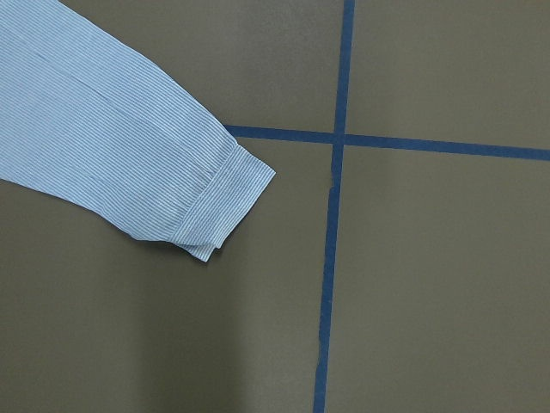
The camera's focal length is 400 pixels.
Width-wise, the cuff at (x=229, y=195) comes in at 41 millimeters.
